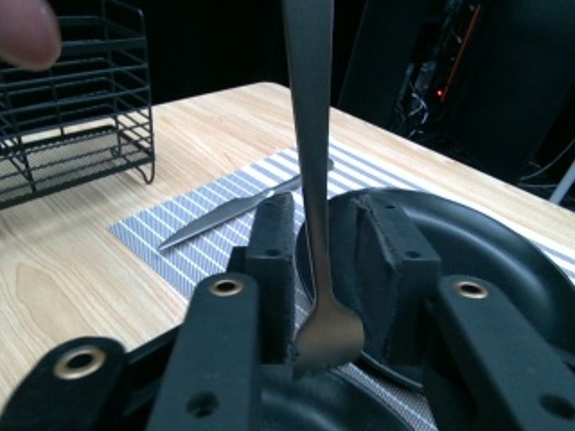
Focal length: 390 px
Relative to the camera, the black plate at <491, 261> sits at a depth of 0.325 m.
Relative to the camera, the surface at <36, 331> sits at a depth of 0.236 m.
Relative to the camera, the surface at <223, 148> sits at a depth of 0.450 m.
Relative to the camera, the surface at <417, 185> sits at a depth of 0.436 m.
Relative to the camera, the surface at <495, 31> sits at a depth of 1.621 m.
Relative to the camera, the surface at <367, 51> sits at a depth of 1.473 m.
